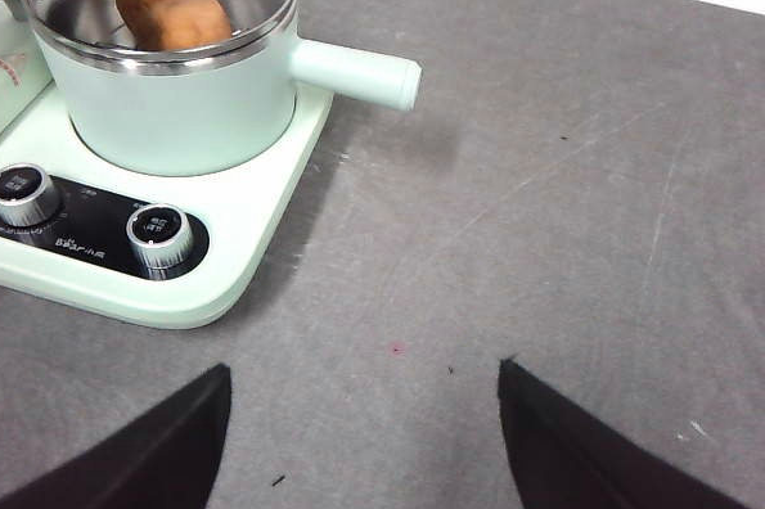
tool tip to the steamer @ <167, 104> = 254 millimeters.
depth of the orange-brown potato @ <171, 7> = 344 millimeters.
the orange-brown potato @ <171, 7> up/down from approach axis (gripper frame) = 77 millimeters up.
the orange-brown potato @ <171, 7> offset from gripper (L/R) = 114 millimeters to the left.
